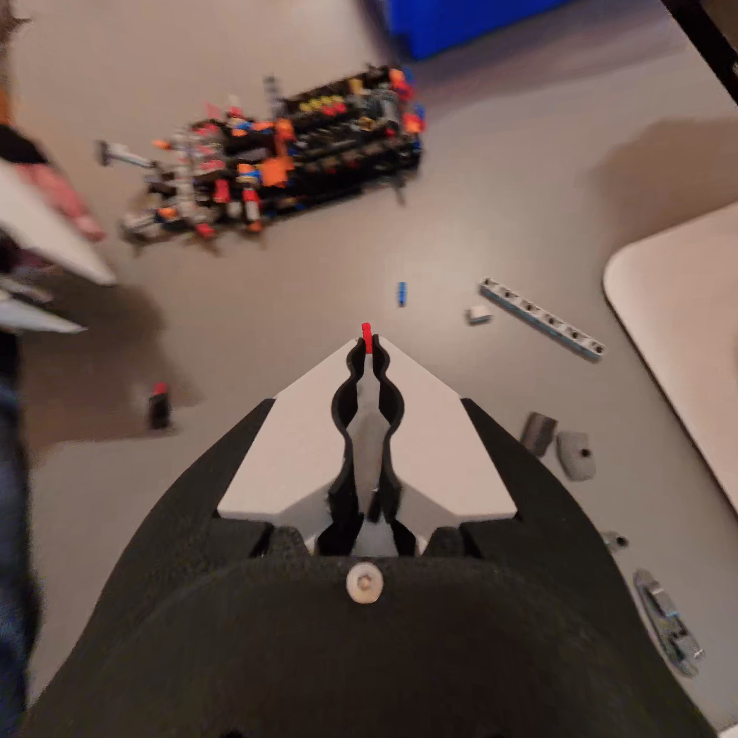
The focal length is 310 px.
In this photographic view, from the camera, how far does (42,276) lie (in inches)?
10.80

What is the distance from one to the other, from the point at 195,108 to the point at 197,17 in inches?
4.54

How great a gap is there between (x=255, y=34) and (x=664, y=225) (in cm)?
39.1

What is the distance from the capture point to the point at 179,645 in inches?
1.69

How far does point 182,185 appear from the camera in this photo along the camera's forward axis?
0.236 m

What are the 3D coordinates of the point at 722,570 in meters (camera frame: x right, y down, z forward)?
(0.191, 0.109, 0.168)

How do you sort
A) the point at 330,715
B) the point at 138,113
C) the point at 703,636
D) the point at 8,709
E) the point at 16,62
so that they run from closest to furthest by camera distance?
1. the point at 330,715
2. the point at 703,636
3. the point at 8,709
4. the point at 138,113
5. the point at 16,62

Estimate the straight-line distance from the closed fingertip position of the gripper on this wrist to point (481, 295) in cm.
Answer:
10.8

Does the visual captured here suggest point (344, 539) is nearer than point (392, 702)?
No

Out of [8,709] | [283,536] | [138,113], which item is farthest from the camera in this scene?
[138,113]

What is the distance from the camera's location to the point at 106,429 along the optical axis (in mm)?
236

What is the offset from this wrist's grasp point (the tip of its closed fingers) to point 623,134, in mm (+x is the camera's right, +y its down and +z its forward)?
(184, -155, 72)

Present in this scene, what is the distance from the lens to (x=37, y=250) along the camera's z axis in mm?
134

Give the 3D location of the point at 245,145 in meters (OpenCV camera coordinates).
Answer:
(-0.091, -0.166, 0.230)

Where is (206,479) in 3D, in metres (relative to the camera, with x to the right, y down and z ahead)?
(-0.037, 0.025, 0.070)

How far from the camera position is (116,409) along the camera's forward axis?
0.238 m

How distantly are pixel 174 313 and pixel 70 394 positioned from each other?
10.4cm

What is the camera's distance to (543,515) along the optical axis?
2.51 inches

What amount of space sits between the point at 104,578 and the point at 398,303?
0.280 meters

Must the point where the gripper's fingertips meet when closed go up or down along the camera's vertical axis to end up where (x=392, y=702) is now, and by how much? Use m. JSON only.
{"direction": "down", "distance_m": 0.056}

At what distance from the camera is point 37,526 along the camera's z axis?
0.228 meters

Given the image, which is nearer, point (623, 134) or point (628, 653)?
point (628, 653)

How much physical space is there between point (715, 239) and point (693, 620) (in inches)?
8.86

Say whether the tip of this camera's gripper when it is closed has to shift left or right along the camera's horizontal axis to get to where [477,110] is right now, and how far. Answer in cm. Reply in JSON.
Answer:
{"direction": "right", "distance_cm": 8.5}

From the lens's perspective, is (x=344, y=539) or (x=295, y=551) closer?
(x=295, y=551)

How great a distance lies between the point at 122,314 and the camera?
0.255 meters

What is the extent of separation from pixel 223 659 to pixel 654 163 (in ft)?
1.099
